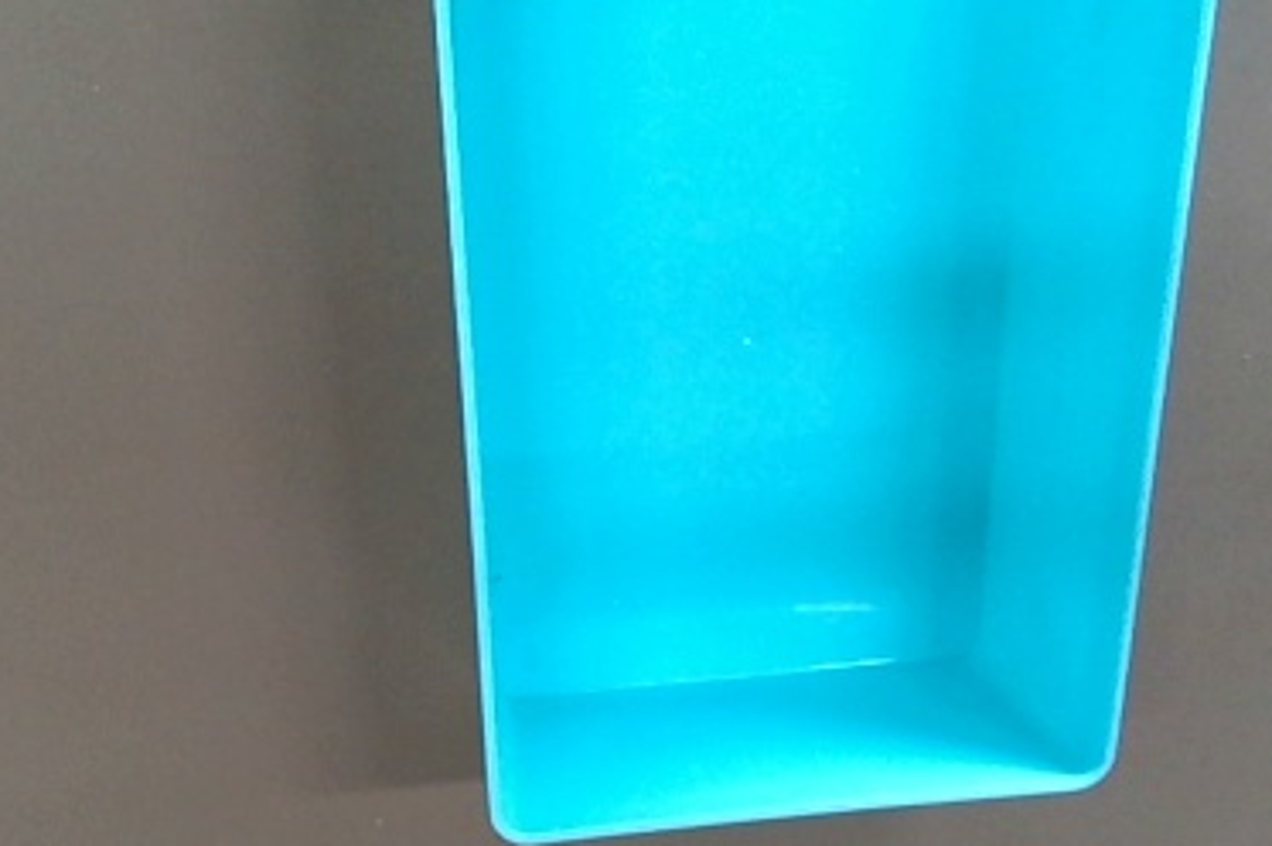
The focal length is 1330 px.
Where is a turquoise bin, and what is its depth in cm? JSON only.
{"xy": [826, 155], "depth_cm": 51.2}
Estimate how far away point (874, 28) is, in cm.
49.6
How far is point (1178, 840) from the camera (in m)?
0.64
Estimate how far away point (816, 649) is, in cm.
59.0
